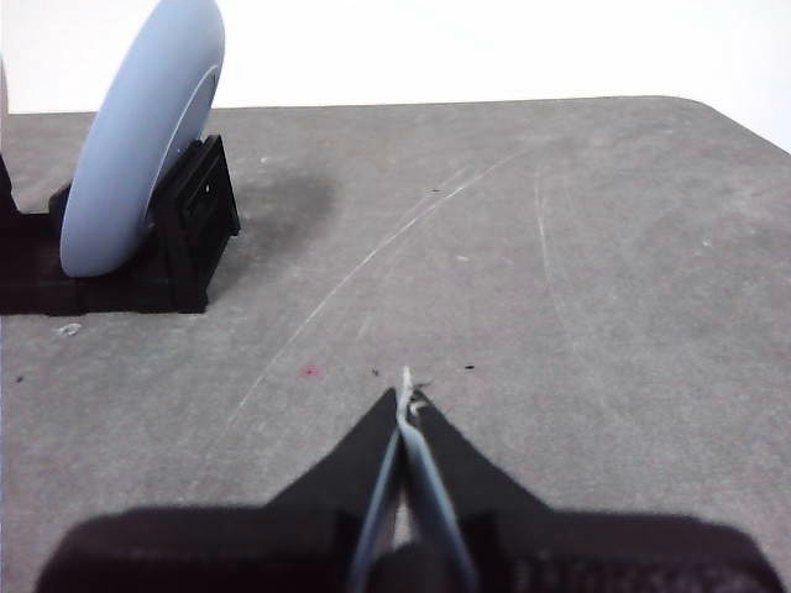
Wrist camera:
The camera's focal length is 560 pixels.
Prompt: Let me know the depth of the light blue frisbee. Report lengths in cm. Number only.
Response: 27.5

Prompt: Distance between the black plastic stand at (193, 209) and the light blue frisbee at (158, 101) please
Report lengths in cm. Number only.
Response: 8.7

